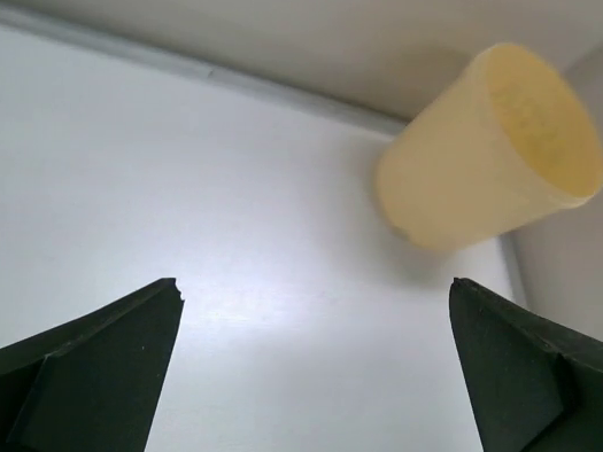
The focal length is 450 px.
From where the picture was taken, pixel x=460, y=240 is about 644 mm away.
The picture puts pixel x=290, y=24 at a depth of 625 mm.
The picture puts pixel x=182, y=137 at a depth of 588 mm.
The picture puts pixel x=558, y=431 at a depth of 75 mm.
Pixel x=558, y=431 and pixel x=460, y=240 are 599 mm apart.
